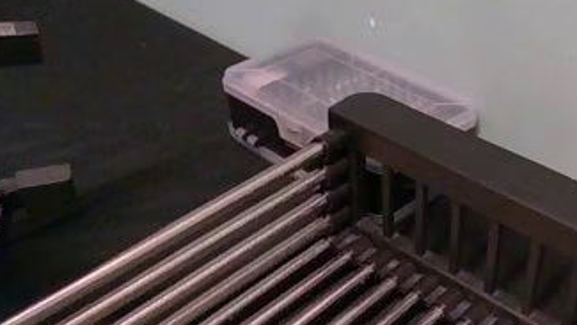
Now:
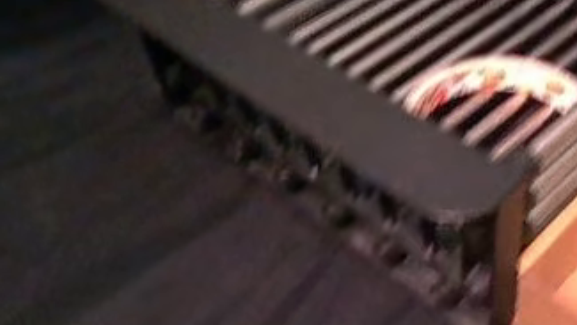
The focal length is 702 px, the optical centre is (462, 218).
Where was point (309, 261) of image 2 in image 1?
out of view
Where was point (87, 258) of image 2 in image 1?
out of view
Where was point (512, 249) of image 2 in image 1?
out of view
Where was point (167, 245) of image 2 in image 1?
out of view
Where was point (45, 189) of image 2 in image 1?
out of view
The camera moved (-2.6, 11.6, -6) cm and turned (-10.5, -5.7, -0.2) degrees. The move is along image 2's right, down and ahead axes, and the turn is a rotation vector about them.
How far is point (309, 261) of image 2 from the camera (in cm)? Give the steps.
In image 1: out of view, so can't triangulate
Depth by eye: about 29.9 cm
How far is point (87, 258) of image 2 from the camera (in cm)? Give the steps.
In image 1: out of view, so can't triangulate
Depth by eye: about 30.2 cm
